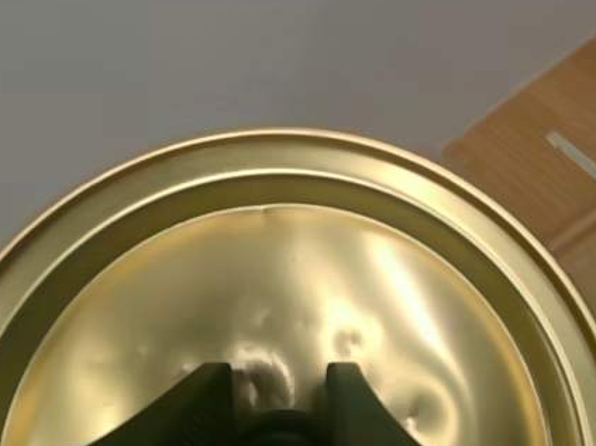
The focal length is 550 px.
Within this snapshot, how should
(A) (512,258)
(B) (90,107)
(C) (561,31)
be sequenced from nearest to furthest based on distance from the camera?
1. (A) (512,258)
2. (B) (90,107)
3. (C) (561,31)

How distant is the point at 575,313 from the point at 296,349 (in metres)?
0.069

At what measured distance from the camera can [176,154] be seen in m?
0.146

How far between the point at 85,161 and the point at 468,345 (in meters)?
0.270

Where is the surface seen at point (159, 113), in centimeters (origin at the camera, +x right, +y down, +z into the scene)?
(-8.2, -6.5, 33.6)

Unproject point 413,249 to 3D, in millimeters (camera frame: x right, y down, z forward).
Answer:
(30, 7, 142)

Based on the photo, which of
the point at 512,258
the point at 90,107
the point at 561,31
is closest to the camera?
the point at 512,258

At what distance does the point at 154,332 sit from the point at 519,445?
96 mm

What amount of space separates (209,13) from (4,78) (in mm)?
108

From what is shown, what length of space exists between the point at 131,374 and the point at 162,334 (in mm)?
13

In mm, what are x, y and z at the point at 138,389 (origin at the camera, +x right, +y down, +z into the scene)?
(-40, 42, 140)

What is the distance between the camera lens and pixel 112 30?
0.290 metres

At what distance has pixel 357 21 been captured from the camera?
1.169ft

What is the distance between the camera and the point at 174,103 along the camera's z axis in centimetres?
33.6

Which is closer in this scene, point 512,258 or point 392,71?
point 512,258

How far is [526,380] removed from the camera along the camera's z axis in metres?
0.130

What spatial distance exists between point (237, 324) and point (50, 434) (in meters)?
0.054

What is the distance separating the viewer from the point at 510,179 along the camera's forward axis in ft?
1.686

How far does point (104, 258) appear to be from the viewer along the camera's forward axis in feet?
0.483

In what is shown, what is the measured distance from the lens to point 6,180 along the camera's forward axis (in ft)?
1.045

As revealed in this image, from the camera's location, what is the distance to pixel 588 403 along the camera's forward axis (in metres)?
0.121

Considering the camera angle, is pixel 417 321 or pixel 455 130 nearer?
pixel 417 321
